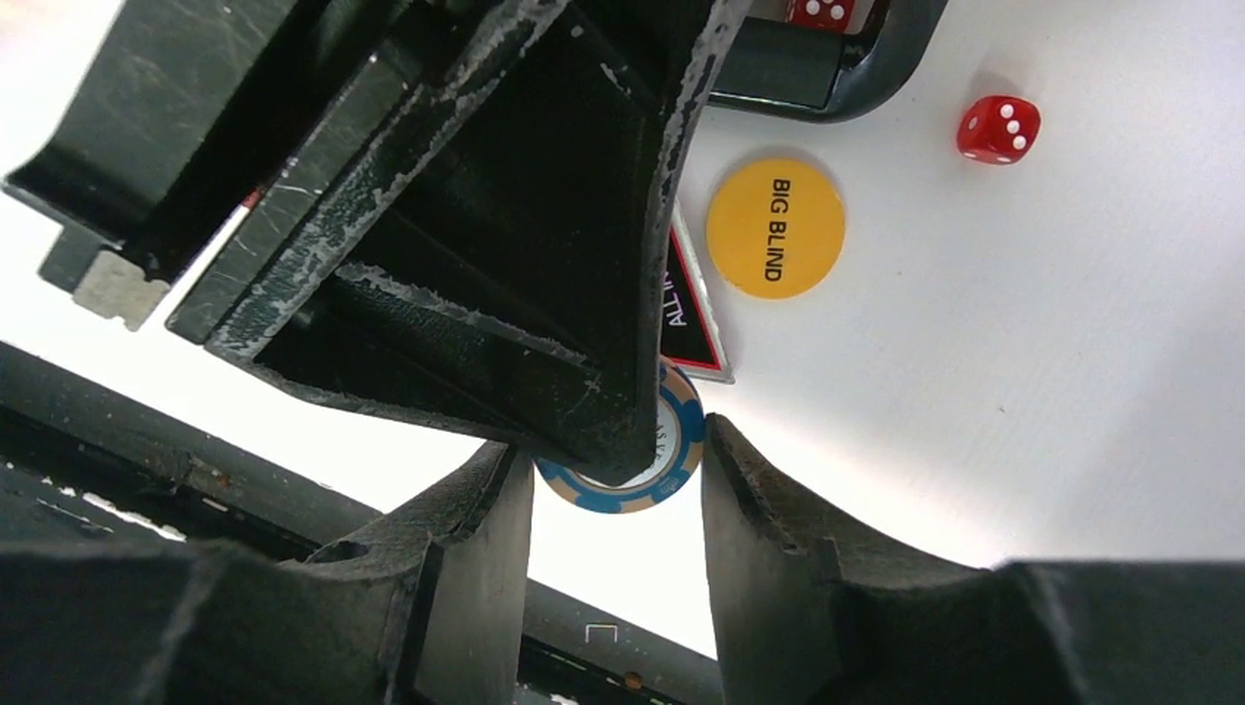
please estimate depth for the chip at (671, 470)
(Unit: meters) 0.146 meters
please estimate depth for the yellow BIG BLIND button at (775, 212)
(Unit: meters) 0.216 meters
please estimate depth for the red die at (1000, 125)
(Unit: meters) 0.199 meters
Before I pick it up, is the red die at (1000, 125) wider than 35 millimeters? Nope
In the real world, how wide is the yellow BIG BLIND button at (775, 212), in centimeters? 4.7 centimeters
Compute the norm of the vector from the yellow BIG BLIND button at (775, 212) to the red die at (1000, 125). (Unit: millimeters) 74 millimeters
